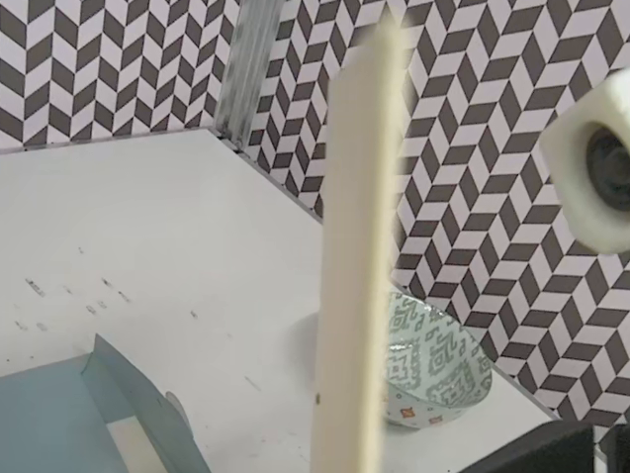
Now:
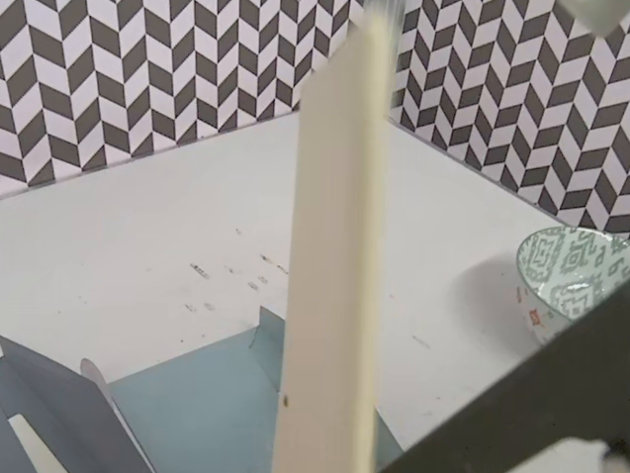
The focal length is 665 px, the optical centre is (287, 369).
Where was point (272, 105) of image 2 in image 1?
[130, 123]
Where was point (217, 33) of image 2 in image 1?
[77, 43]
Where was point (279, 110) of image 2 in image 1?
[137, 129]
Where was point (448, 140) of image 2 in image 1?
[300, 186]
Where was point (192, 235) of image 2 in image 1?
[30, 247]
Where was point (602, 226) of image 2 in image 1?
[428, 289]
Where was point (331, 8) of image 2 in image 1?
[198, 40]
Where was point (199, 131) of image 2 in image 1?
[50, 137]
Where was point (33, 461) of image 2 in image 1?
out of view
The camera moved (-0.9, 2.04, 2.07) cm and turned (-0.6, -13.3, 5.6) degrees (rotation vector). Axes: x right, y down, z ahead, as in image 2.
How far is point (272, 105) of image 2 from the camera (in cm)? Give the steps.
Same point in image 1: (130, 123)
Lens distortion: small, but non-square pixels can throw off triangulation
Depth by eye ≈ 72.3 cm
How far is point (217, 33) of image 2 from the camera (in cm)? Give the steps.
Same point in image 1: (77, 43)
Lens distortion: small, but non-square pixels can throw off triangulation
Depth by eye ≈ 63.4 cm
